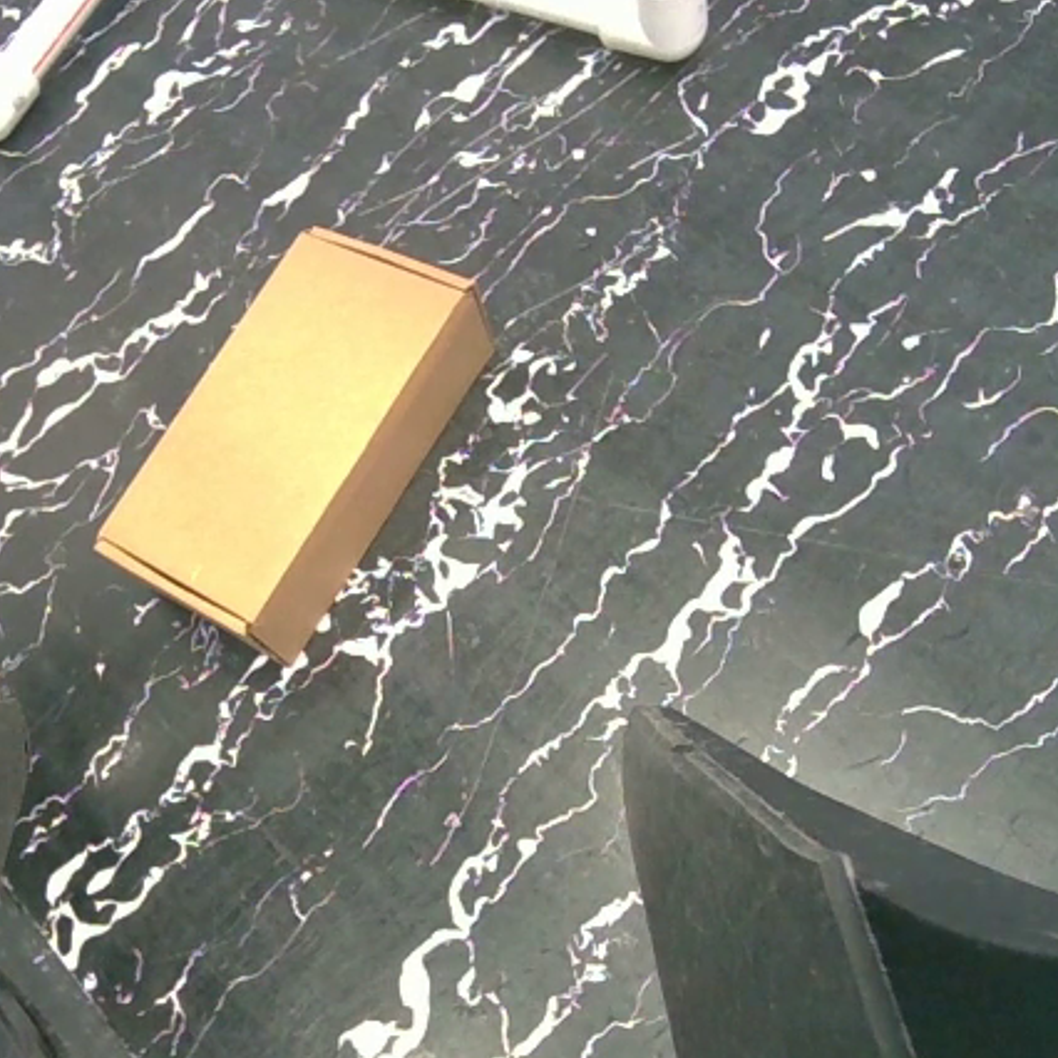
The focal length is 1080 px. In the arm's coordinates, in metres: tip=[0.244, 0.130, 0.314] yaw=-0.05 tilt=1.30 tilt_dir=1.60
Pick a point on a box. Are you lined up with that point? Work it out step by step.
Box: pixel (343, 371)
Spot straight below the gripper: (564, 948)
Offset right in the image ≈ -0.070 m
Offset up in the image ≈ 0.238 m
Image right, in the arm's axes = (cos(yaw), sin(yaw)) = (cos(-0.05), sin(-0.05)) = (0.999, -0.050)
Image up, in the arm's axes = (-sin(yaw), cos(yaw)) = (0.050, 0.999)
Move = offset right × image right + offset up × image up = -0.070 × (0.999, -0.050) + 0.238 × (0.050, 0.999) = (-0.058, 0.241) m
Goal = tip + move = (0.244, 0.130) + (-0.058, 0.241) = (0.186, 0.371) m
Distance to move = √((-0.058)² + 0.241²) = 0.248 m
Lined up (within 0.02 m)? 0.248 ≥ 0.02, so no
